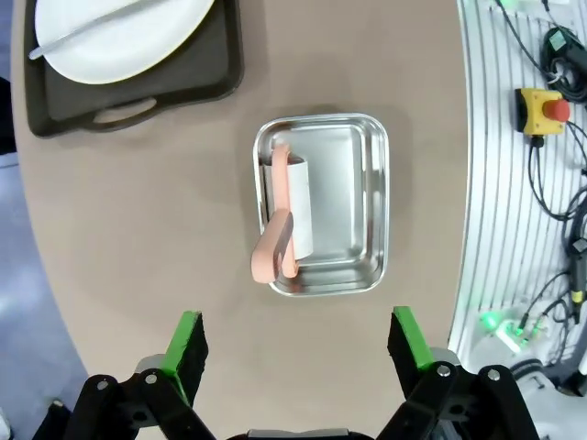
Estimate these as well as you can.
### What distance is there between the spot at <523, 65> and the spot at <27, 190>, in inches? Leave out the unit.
32.7

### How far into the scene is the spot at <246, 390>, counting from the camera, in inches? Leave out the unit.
18.4

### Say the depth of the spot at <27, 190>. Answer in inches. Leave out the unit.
14.4

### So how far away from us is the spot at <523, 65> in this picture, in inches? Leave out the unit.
17.7

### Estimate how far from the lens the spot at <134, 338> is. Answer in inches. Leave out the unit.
17.2

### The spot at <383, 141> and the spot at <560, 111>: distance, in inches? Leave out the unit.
14.0

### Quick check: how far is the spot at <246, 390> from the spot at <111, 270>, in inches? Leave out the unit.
10.5

